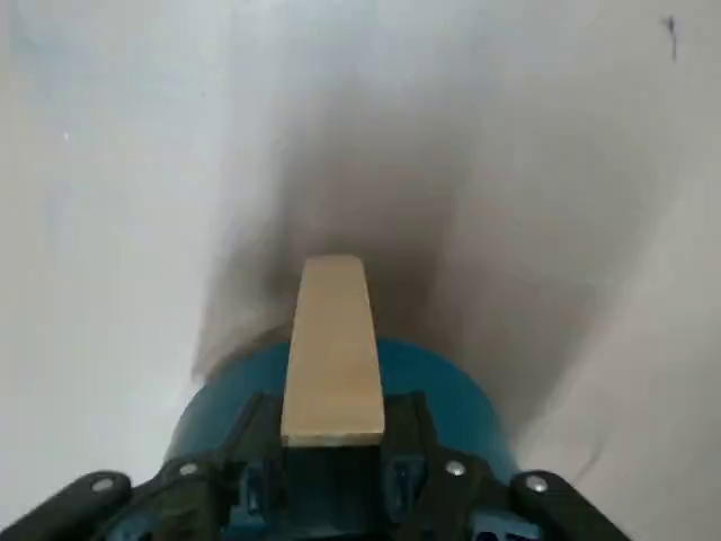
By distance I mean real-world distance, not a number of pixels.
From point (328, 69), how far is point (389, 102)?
34 mm

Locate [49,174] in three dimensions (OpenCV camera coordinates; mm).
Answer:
(-165, -53, 226)

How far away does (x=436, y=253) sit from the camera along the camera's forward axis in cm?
26.2

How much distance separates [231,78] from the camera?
21.2cm

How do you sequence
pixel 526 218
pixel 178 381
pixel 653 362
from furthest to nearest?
pixel 653 362
pixel 178 381
pixel 526 218

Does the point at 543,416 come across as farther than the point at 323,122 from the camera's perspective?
Yes

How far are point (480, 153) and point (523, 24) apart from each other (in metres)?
0.06

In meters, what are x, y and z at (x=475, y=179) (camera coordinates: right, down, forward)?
(0.063, -0.053, 0.244)

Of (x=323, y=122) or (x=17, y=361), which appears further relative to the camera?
(x=17, y=361)

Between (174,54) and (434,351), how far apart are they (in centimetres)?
22.6

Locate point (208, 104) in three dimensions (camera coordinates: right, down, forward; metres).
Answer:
(-0.077, -0.085, 0.216)

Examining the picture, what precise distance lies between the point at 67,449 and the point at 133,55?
27.1 cm

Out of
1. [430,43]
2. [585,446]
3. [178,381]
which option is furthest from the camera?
[585,446]

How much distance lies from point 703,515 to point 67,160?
0.56 m

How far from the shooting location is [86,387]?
28.6 centimetres

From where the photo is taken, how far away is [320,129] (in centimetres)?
22.6

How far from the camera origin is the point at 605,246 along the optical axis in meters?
0.27

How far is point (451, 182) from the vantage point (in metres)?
0.24

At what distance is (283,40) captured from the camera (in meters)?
0.21

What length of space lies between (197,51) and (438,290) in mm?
184

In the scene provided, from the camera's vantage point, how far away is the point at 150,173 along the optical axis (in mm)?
229

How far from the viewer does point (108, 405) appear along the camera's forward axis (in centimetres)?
29.4

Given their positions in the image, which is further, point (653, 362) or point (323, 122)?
point (653, 362)
